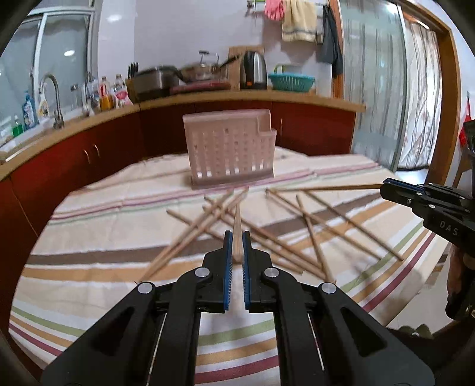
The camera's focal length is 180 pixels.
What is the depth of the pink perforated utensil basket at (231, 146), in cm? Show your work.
Actual span ≈ 18.0 cm
Opposite edges: (187, 151), (275, 140)
Span in the image = sqrt((275 - 187)^2 + (151 - 140)^2) = 89 px
Distance from the camera = focal length * actual span / span in the image = 180 * 18.0 / 89 = 36.4 cm
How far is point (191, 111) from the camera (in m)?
0.804
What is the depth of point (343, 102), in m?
0.601
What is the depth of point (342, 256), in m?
0.216
